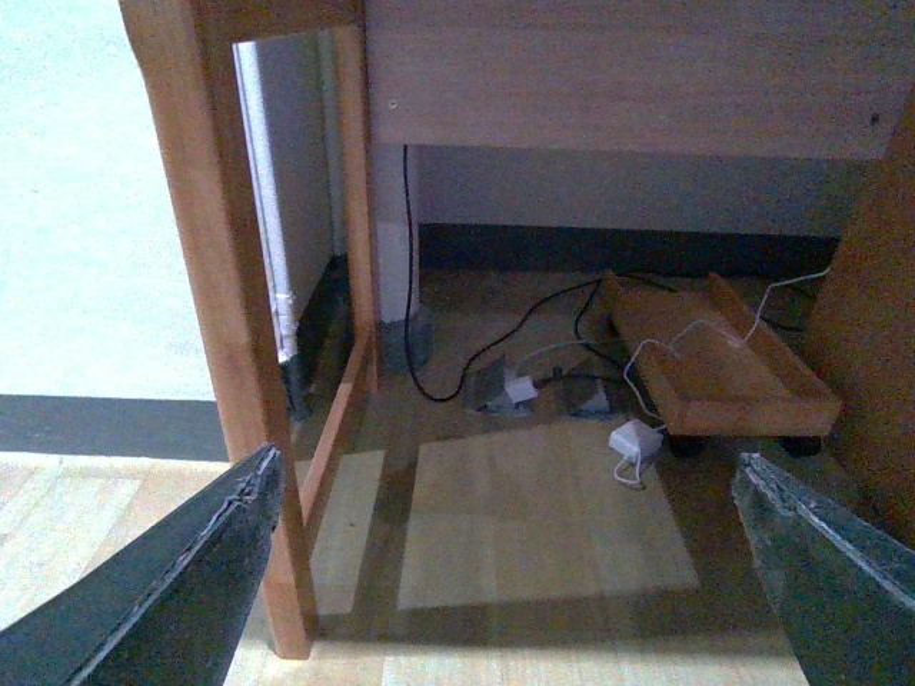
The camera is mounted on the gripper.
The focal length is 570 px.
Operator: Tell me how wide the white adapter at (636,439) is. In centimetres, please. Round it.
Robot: 6 centimetres, roughly.
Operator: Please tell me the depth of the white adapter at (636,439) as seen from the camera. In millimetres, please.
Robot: It's 876 millimetres away.
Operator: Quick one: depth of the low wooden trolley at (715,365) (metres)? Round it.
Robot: Maybe 0.92 metres.
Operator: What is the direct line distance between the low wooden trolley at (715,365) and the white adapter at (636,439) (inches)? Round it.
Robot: I get 7 inches.
